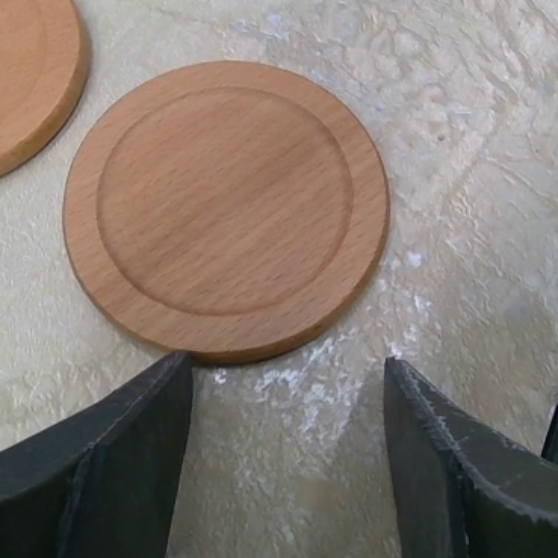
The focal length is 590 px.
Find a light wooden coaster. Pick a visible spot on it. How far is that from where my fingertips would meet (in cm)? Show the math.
Where the fingertips would meet: pixel (285, 376), depth ≈ 14.8 cm
Light wooden coaster: pixel (226, 209), depth ≈ 16.2 cm
Ahead = object depth − fingertip depth = 16.2 − 14.8 = 1.4 cm
Right of the fingertips ≈ -1.7 cm
Down from the fingertips ≈ -4.3 cm
Straight-line distance = √(ahead² + right² + down²) = √(1.4² + (-1.7)² + (-4.3)²) = 4.8 cm
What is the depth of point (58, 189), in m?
0.169
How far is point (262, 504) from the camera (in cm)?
14.3
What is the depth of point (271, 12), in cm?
19.2
